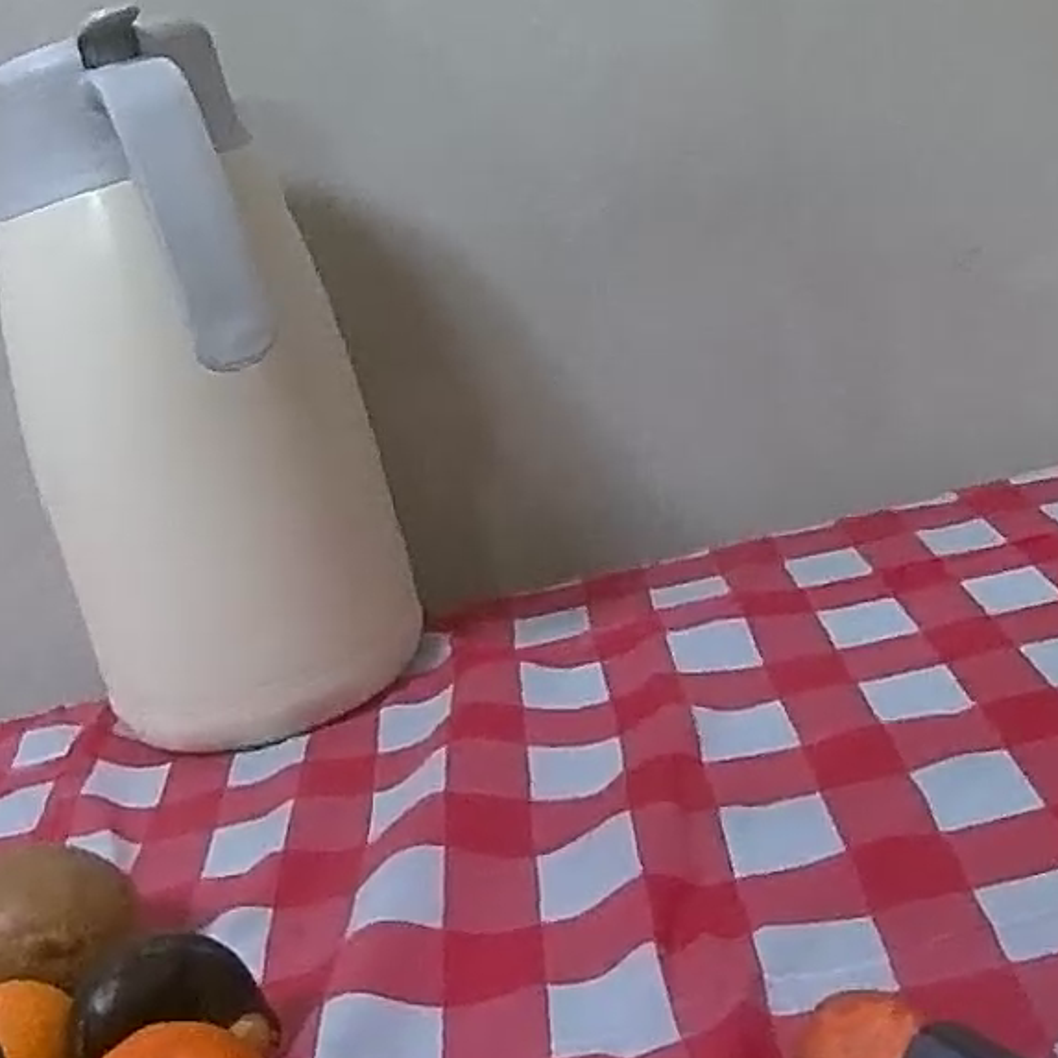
Question: Jaw opening for the jug (m)?
Answer: That'd be about 0.117 metres.

Question: What is the depth value of the kiwi @ <34, 907> (m)?
Answer: Close to 0.341 metres.

Question: how far is it the kiwi @ <34, 907> to the jug @ <198, 440>
Answer in m.
Answer: I'd say 0.179 metres.

